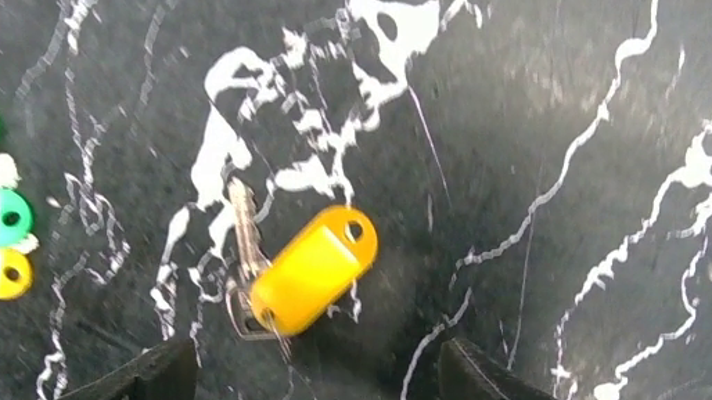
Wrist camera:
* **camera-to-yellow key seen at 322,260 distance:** 184 mm
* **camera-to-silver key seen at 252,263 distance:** 197 mm
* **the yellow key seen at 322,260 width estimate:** 23 mm
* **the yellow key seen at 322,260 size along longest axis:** 48 mm
